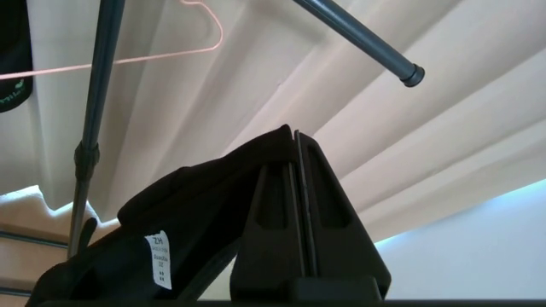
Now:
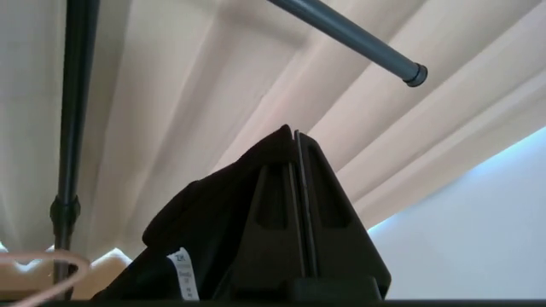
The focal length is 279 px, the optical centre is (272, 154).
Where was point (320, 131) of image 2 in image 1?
[331, 130]
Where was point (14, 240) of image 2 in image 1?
[49, 183]
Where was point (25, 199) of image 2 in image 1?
[62, 147]
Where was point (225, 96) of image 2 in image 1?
[245, 81]
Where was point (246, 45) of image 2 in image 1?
[270, 35]
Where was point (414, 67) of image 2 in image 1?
[410, 67]
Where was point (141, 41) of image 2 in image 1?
[175, 17]
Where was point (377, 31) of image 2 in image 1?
[397, 37]
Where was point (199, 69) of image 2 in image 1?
[226, 52]
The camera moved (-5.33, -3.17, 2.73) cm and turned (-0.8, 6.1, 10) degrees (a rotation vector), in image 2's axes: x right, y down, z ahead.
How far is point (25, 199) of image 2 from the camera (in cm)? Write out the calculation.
In image 1: (62, 147)
Lens distortion: too large to triangulate
Depth by eye: about 69.8 cm
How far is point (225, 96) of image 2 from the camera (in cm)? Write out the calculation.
In image 1: (245, 81)
Lens distortion: small
Without the rotation = (245, 81) rotated by (0.8, -6.1, -10) degrees = (202, 84)
Disparity in x = 202 - 225 = -23 px
Pixels from centre = 202 - 272 = -70 px
Depth = (focal length * move right - pixels from centre * move ahead) / disparity = (279 * (-5.33) - (-70) * 2.73) / (-23) = (-1487.07 - (-191.1)) / (-23) = -1295.97 / (-23) = 56.3 cm
